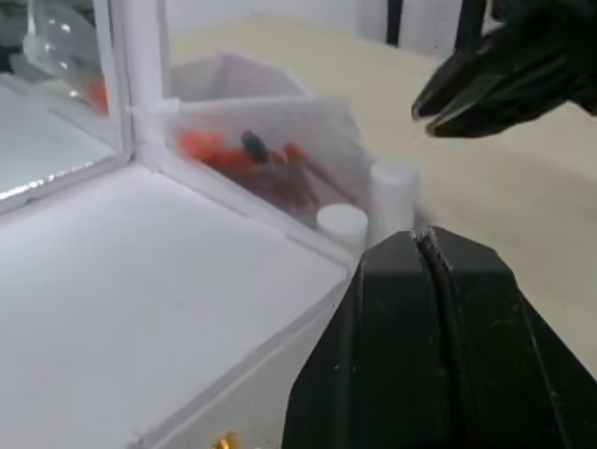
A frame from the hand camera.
Query: Estimate the distance that separates pixel (554, 15) and pixel (70, 419). Use millimeters. Number only.
Result: 222
Query: From where the camera is, is pixel (459, 310) the more distant one compared to pixel (554, 15)?
Result: no
Query: What's the z-distance of pixel (81, 349) from the camera (millimeters)? Number only.
Result: 211
Query: How far is pixel (362, 370) from where the picture was taken (millimeters)? Number only.
Result: 63
Query: Are the camera and pixel (146, 126) separated by more than 200 millimetres?
Result: yes
Query: quick q: pixel (70, 419) farther from cam than pixel (160, 215)?
Result: no
